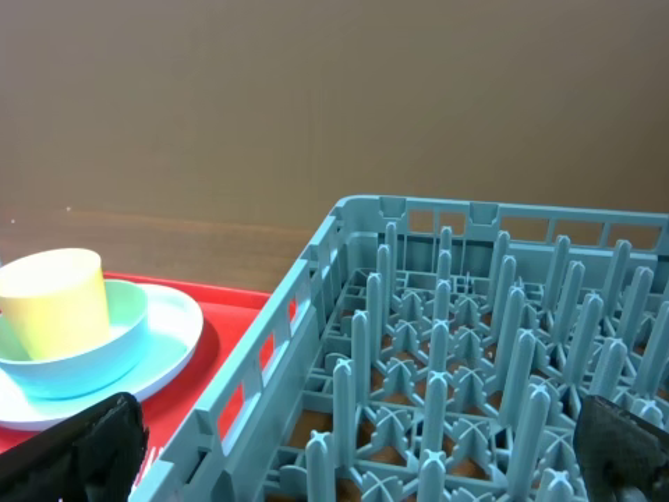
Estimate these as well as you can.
Prompt: If the yellow cup is the target, is a rightward correction in the camera view the wrong move? Return JSON.
Response: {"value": "yes"}

Prompt: Is a left pan the correct fix for the yellow cup being off-centre? Return JSON.
Response: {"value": "yes"}

